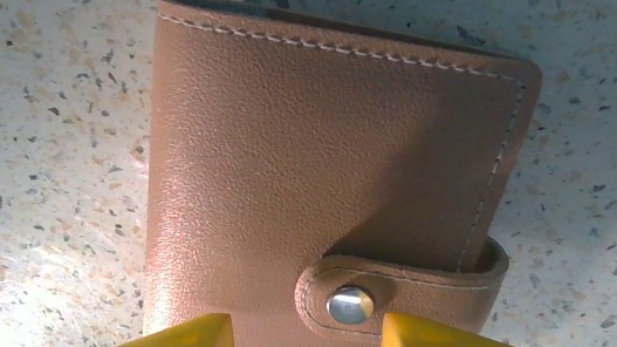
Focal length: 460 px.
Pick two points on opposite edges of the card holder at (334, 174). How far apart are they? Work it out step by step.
Physical size ≈ 7.9 cm
Edge pixels: (149, 196), (507, 262)
Size in the image = √((507 - 149)² + (262 - 196)²) = 364 px
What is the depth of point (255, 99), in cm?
8.4
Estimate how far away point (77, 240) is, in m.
0.13
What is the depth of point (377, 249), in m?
0.09
